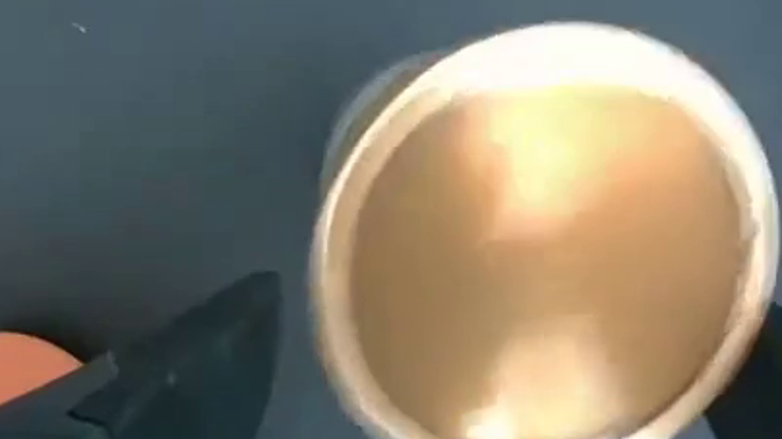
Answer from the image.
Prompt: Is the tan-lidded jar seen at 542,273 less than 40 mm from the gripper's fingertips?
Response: yes

